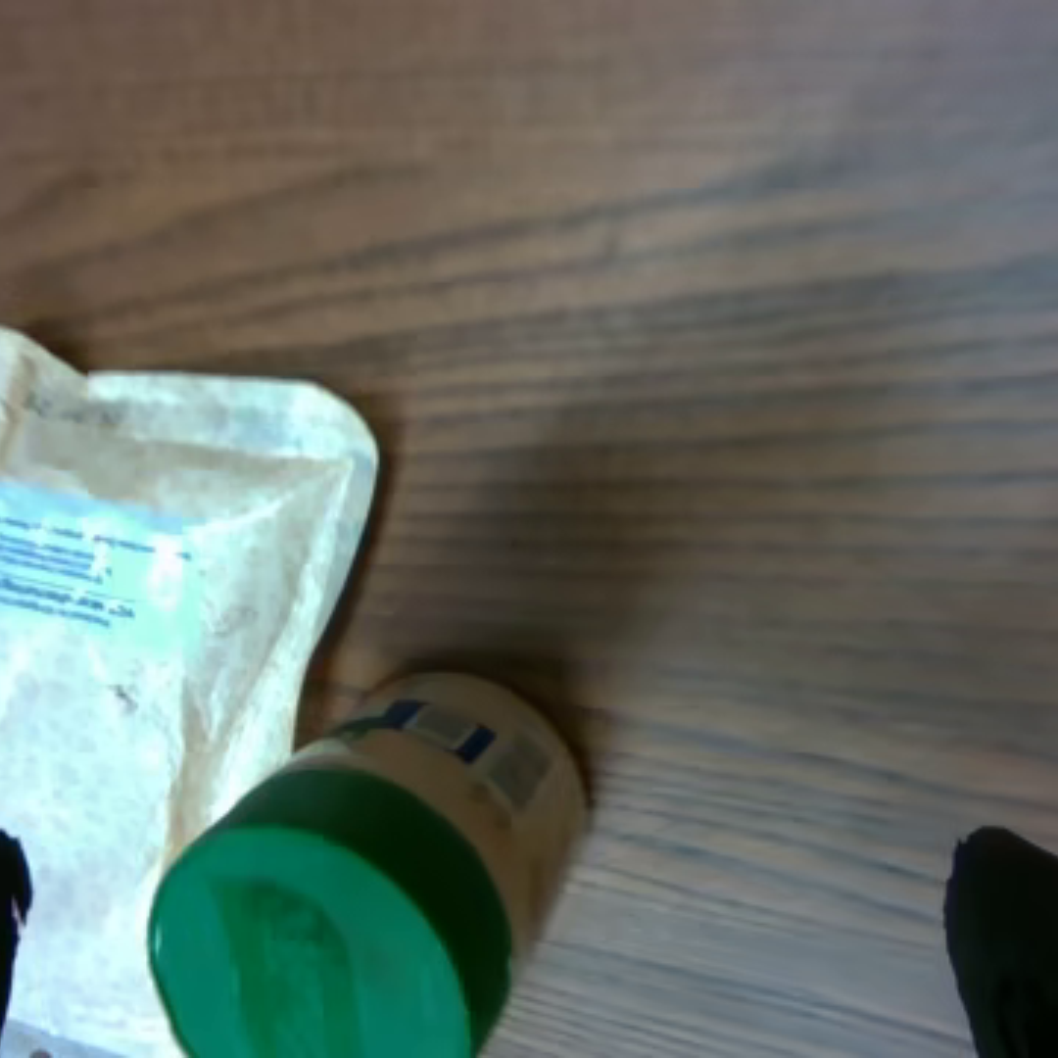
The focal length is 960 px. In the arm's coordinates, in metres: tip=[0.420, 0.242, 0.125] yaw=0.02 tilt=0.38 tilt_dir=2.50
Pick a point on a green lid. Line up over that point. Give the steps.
Green lid: pixel (330, 930)
Going straight down, the gripper lands at: (678, 568)
Offset right in the image ~ -0.047 m
Offset up in the image ~ -0.048 m
Image right, in the arm's axes = (cos(yaw), sin(yaw)) = (cos(0.02), sin(0.02)) = (1.000, 0.020)
Image up, in the arm's axes = (-sin(yaw), cos(yaw)) = (-0.020, 1.000)
Move = offset right * image right + offset up * image up = -0.047 * (1.000, 0.020) + (-0.048) * (-0.020, 1.000) = (-0.046, -0.049) m
Target = tip + move = (0.420, 0.242) + (-0.046, -0.049) = (0.374, 0.193) m
Length of the move = sqrt((-0.046)**2 + (-0.049)**2) = 0.067 m
Lined up before moving (within 0.02 m)? 0.067 >= 0.02, so no
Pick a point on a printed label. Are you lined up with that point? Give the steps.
Printed label: pixel (30, 553)
Going straight down, the gripper lands at: (678, 568)
Offset right in the image ~ -0.150 m
Offset up in the image ~ 0.000 m
Image right, in the arm's axes = (cos(yaw), sin(yaw)) = (cos(0.02), sin(0.02)) = (1.000, 0.020)
Image up, in the arm's axes = (-sin(yaw), cos(yaw)) = (-0.020, 1.000)
Move = offset right * image right + offset up * image up = -0.150 * (1.000, 0.020) + 0.000 * (-0.020, 1.000) = (-0.150, -0.003) m
Target = tip + move = (0.420, 0.242) + (-0.150, -0.003) = (0.270, 0.239) m
Length of the move = sqrt((-0.150)**2 + (-0.003)**2) = 0.150 m
Lined up (within 0.02 m)? 0.150 >= 0.02, so no
